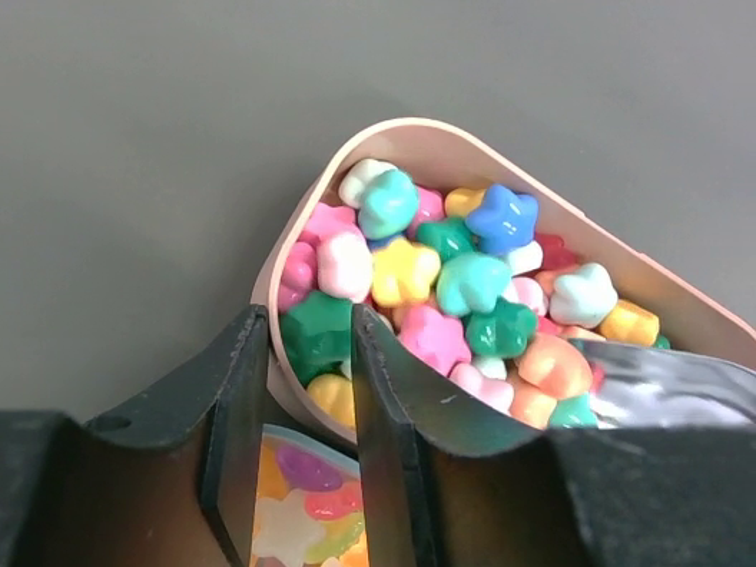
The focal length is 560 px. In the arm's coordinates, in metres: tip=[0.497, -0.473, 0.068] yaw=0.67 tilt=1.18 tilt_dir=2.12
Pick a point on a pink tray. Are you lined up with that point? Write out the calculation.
Pink tray: at (446, 159)
Where the gripper would land if lowered straight down: (298, 325)
Gap right in the image: about 0.049 m
Gap up in the image: about 0.057 m
Image right, in the arm's axes = (cos(yaw), sin(yaw)) = (cos(0.67), sin(0.67)) = (0.784, 0.621)
Image up, in the arm's axes = (-sin(yaw), cos(yaw)) = (-0.621, 0.784)
Move = gap right * image right + gap up * image up = 0.049 * (0.784, 0.621) + 0.057 * (-0.621, 0.784) = (0.003, 0.075) m
Target = tip + move = (0.497, -0.473) + (0.003, 0.075) = (0.500, -0.398) m
Length of the move = sqrt(0.003^2 + 0.075^2) = 0.075 m
Lined up (within 0.02 m)? 0.075 >= 0.02, so no
